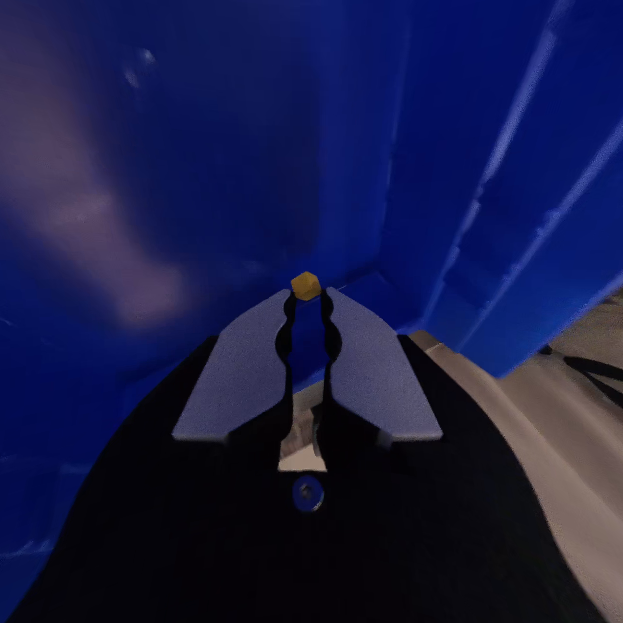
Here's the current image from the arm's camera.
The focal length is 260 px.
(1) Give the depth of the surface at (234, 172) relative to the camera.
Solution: Approx. 104 millimetres
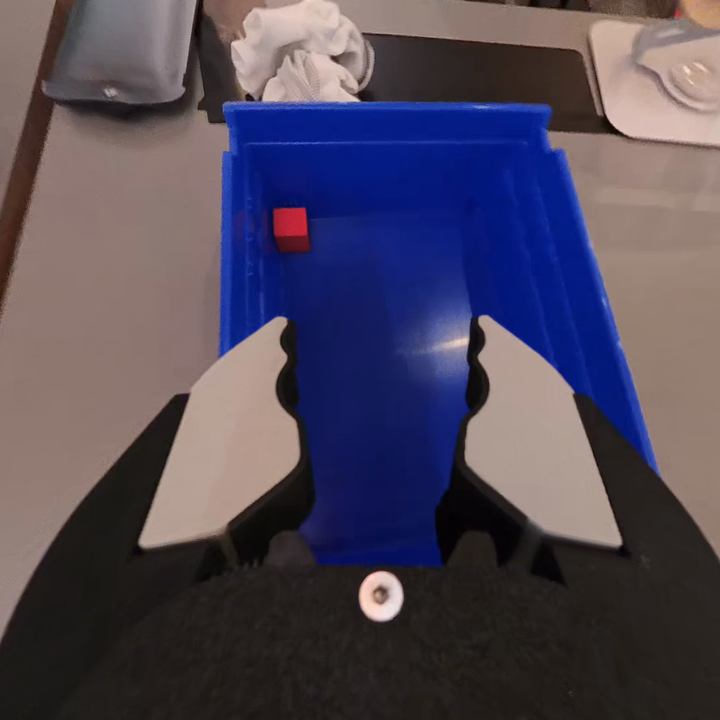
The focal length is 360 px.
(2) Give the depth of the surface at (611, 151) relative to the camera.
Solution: Approx. 346 millimetres
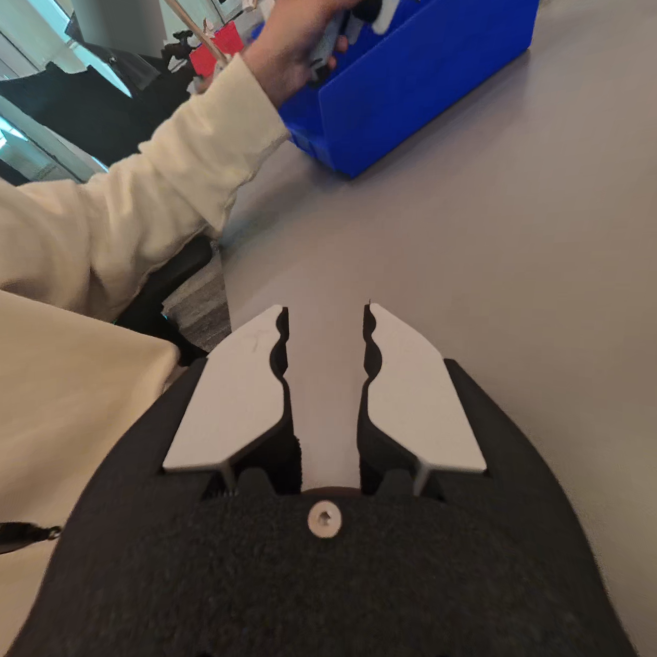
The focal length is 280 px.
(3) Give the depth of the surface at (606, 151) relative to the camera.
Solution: Approx. 214 millimetres
